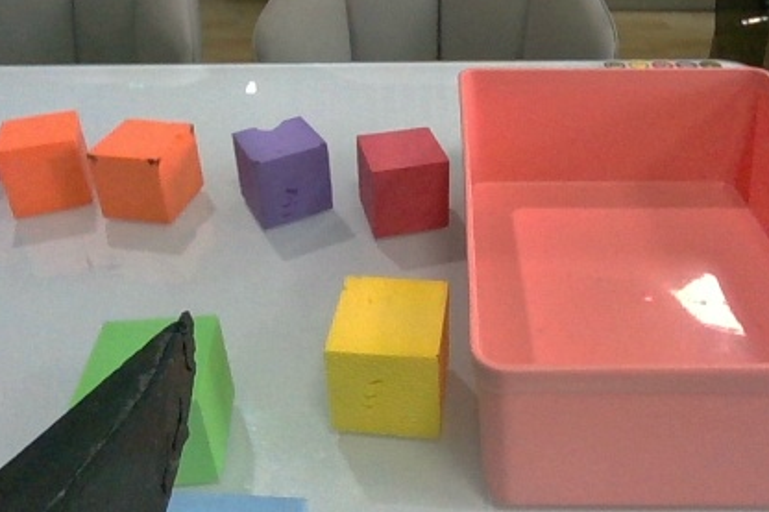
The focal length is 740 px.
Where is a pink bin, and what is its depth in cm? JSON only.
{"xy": [664, 220], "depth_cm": 57.6}
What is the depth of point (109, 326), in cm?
39.0
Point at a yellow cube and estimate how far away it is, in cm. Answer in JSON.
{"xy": [390, 331], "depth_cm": 38.6}
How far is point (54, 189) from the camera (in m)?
0.595
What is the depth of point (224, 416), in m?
0.398
